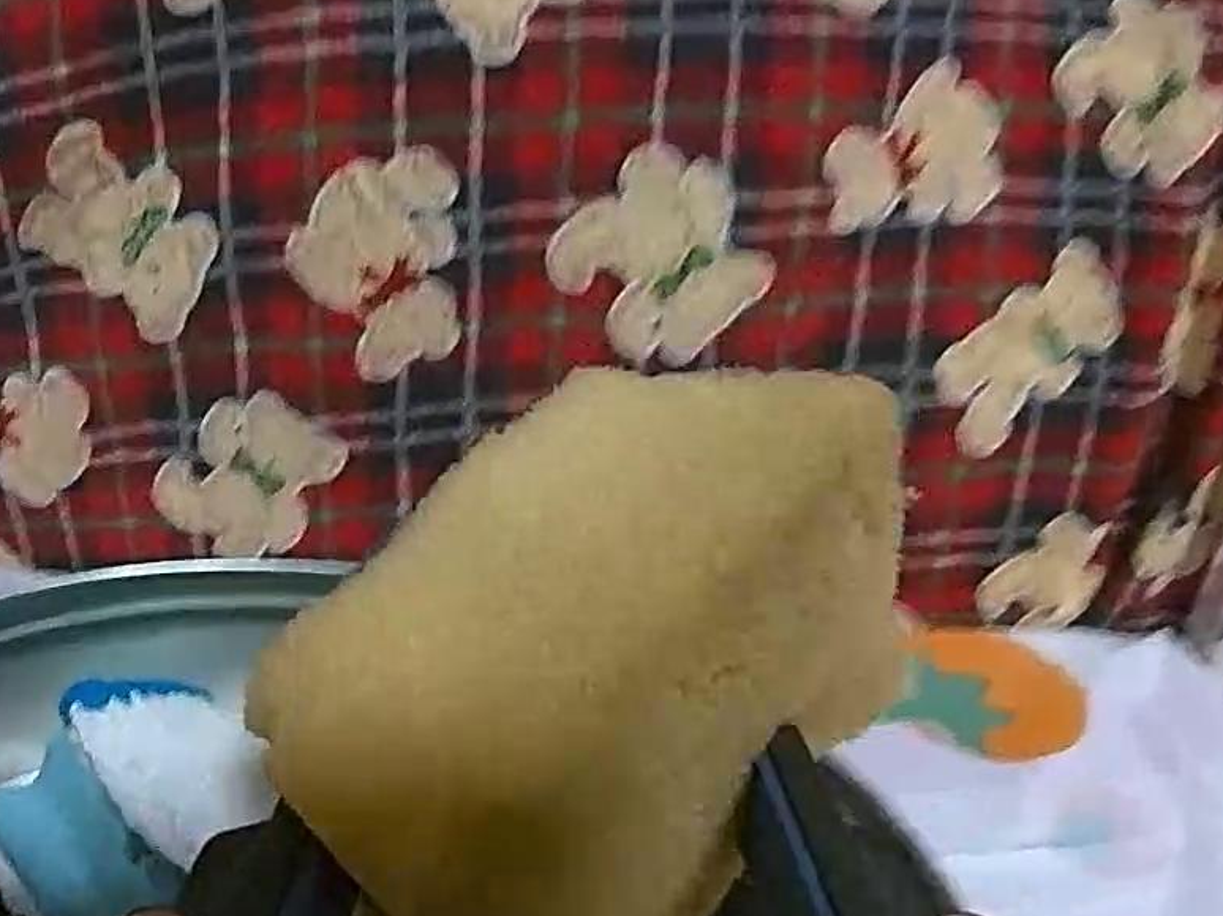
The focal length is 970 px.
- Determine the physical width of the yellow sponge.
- 0.049 metres.
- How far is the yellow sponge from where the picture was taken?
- 0.090 metres.
